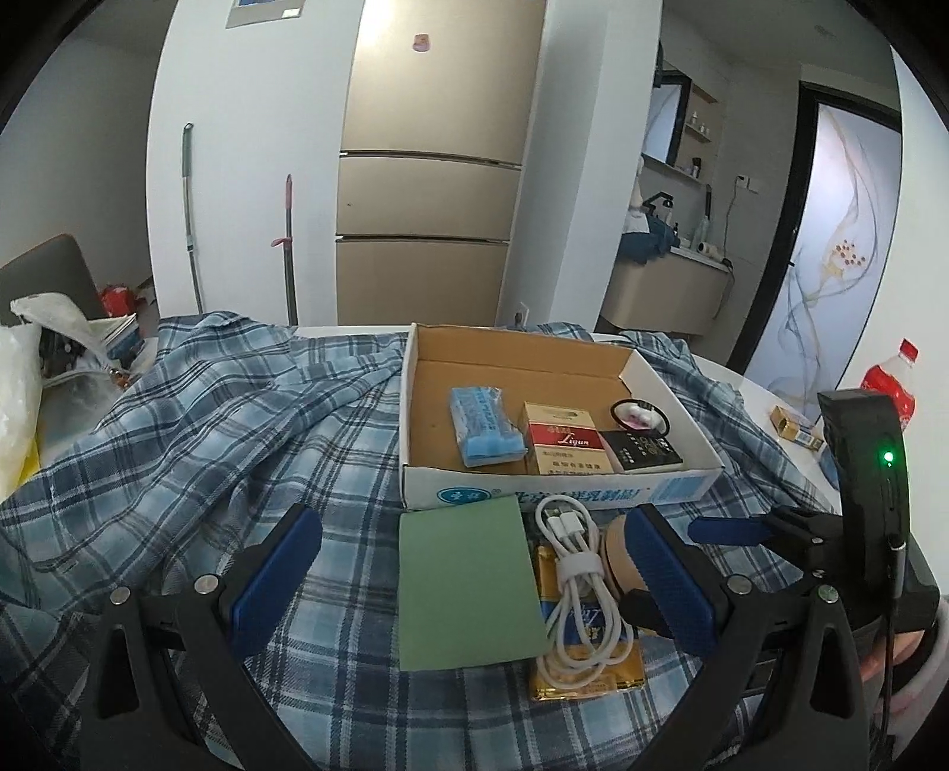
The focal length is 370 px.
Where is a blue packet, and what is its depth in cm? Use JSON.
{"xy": [486, 435], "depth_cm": 23.9}
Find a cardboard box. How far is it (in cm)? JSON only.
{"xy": [532, 368], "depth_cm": 37.5}
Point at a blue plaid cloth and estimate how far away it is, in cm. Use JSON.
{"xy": [248, 419], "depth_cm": 23.5}
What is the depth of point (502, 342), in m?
0.357
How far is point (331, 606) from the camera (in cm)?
15.6
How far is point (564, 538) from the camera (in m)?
0.183
